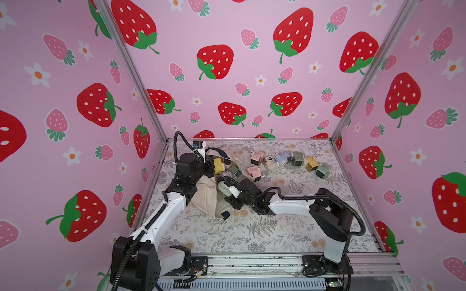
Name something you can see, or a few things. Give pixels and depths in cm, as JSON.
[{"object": "cream white pencil sharpener", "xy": [271, 164], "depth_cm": 105.4}, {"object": "grey green pencil sharpener", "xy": [297, 157], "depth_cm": 106.2}, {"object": "mint green pencil sharpener", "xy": [324, 171], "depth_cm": 100.6}]
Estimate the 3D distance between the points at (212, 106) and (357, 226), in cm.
100.5
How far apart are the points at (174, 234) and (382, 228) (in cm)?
99.6
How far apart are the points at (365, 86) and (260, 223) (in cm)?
90.5
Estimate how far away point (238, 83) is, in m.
0.971
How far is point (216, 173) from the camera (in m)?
0.950
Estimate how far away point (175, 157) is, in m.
0.590
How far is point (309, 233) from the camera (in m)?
0.843
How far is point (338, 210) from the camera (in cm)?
51.1
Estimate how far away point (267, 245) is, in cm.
81.2
